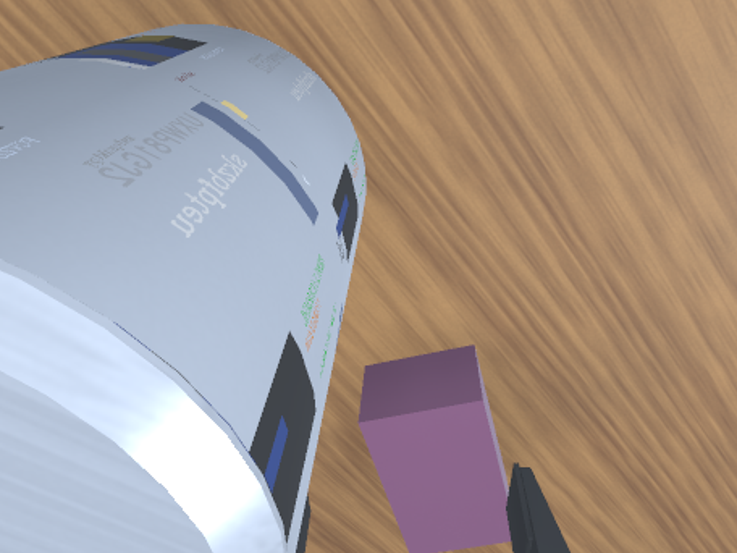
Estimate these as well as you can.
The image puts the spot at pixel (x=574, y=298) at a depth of 0.161 metres.
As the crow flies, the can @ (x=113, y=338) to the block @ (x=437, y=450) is 0.132 metres.
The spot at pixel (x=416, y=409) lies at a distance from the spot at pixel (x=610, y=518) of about 0.108 metres.
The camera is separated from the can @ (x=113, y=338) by 0.043 metres.
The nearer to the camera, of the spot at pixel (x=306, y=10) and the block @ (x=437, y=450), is the spot at pixel (x=306, y=10).
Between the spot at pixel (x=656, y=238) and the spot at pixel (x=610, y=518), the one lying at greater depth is the spot at pixel (x=610, y=518).
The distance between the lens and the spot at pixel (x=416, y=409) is 0.155 metres.
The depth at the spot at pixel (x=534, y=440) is 0.190 metres.
